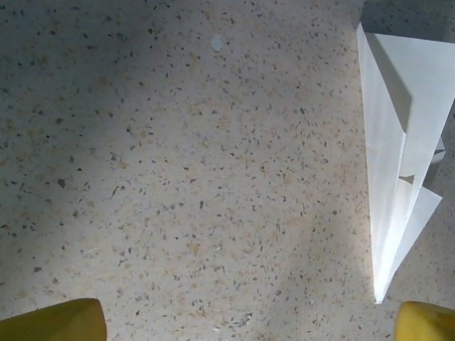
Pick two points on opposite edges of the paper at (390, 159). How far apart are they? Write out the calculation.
Real size ≈ 18.6 cm
Opposite edges: (372, 257), (414, 39)
Size in pixels = √((414 − 372)² + (257 − 39)²) = 222 px
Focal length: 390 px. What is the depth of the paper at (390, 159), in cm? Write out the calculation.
Distance from the camera = focal length × real size ÷ size in pixels = 390 × 18.6 ÷ 222 = 32.7 cm
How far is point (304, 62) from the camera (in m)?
0.264
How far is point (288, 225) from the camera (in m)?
0.250
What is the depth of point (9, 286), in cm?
16.6
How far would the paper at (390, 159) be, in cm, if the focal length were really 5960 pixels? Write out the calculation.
Distance from the camera = focal length × real size ÷ size in pixels = 5960 × 18.6 ÷ 222 = 499.4 cm
